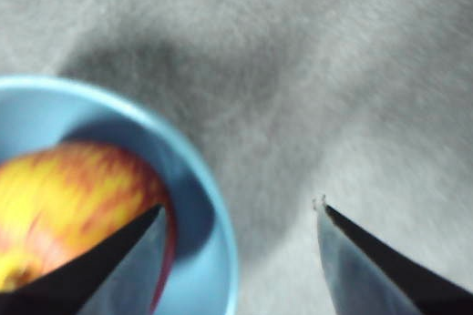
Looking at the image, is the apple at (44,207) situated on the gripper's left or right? I'm going with left.
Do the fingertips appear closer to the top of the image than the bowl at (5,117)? No.
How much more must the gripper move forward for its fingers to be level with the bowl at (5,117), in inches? 1.2 in in the pointing direction.
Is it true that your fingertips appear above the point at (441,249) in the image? Yes.
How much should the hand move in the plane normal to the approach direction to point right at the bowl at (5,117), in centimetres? Shift 8.9 cm to the left and 2.3 cm up.
